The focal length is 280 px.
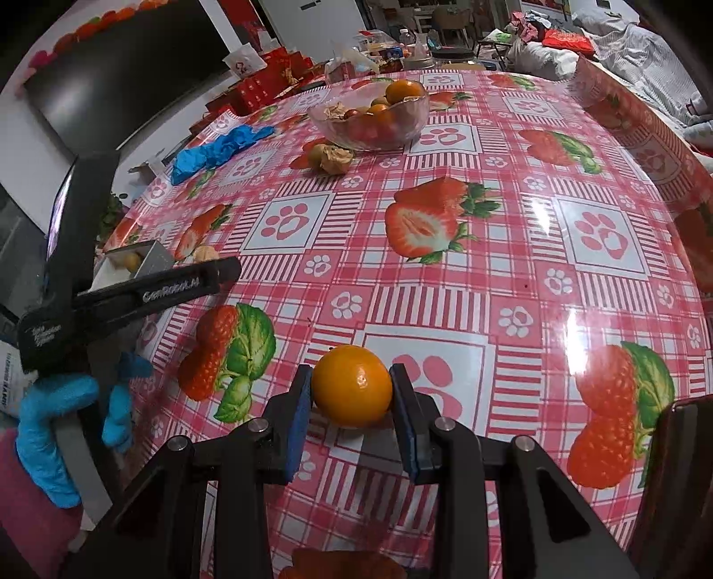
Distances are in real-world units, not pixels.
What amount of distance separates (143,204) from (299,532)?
21.57 inches

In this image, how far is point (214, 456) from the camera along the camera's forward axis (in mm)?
62

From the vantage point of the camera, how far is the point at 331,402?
9.5cm

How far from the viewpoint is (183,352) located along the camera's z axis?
0.188 metres

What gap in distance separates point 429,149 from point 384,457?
0.820 feet

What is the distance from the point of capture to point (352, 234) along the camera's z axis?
0.629 ft

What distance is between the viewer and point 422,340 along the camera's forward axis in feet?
0.449

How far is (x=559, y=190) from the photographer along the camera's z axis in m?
0.155

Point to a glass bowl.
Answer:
[410, 120]

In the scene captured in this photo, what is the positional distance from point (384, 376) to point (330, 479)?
64 millimetres

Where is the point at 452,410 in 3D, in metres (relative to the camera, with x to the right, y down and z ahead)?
(0.048, 0.050, 0.115)

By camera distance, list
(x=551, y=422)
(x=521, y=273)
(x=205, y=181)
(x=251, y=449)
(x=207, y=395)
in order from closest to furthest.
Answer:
(x=251, y=449)
(x=551, y=422)
(x=521, y=273)
(x=207, y=395)
(x=205, y=181)

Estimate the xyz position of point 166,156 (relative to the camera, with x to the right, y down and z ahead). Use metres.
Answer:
(-1.386, -1.125, 1.502)

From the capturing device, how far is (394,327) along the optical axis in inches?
5.74

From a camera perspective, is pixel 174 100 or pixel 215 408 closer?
pixel 215 408

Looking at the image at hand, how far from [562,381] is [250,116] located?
2.348 feet

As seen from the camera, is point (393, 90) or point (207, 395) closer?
point (207, 395)

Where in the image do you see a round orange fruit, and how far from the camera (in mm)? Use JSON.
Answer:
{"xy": [351, 385], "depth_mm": 95}

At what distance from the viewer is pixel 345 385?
0.095 meters
